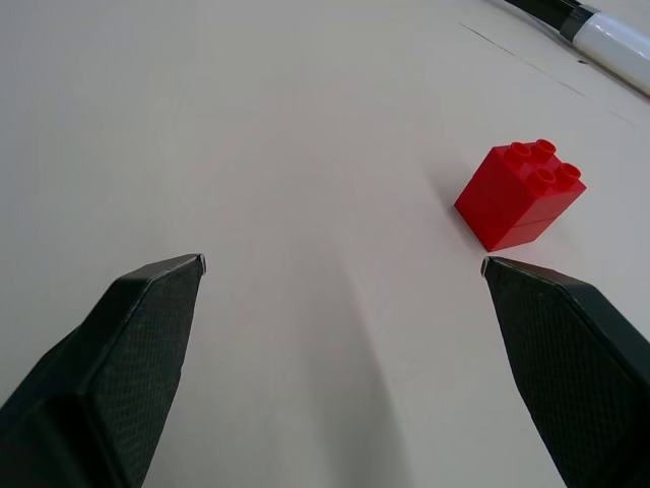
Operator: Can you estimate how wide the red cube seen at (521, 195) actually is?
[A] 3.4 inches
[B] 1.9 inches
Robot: B
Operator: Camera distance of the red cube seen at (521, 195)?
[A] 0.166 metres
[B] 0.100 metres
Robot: A
